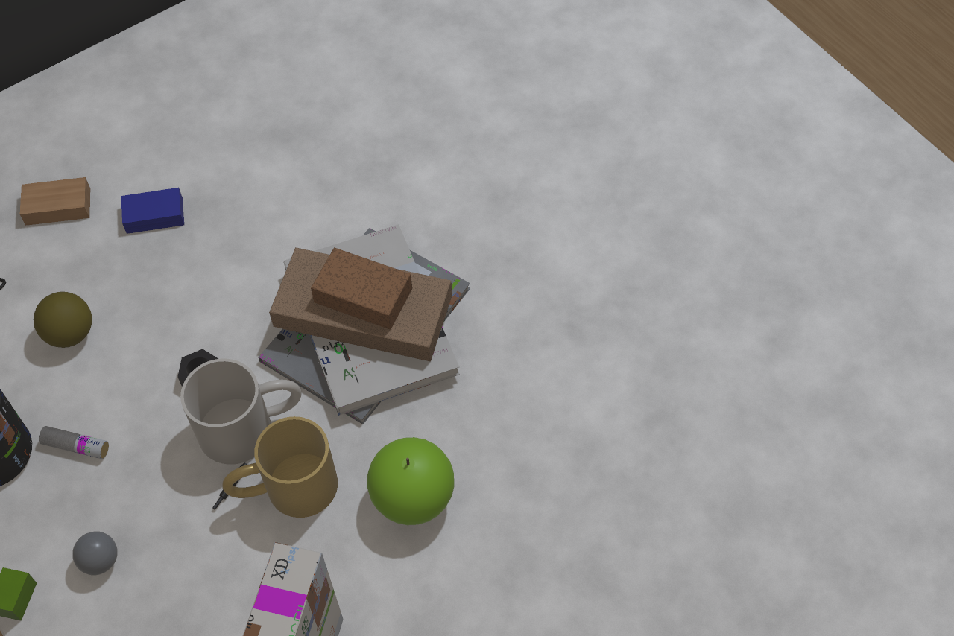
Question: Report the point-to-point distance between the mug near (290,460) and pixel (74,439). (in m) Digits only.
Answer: 0.21

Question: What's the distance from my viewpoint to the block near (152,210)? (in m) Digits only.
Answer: 1.43

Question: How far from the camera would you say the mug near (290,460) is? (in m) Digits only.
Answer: 1.29

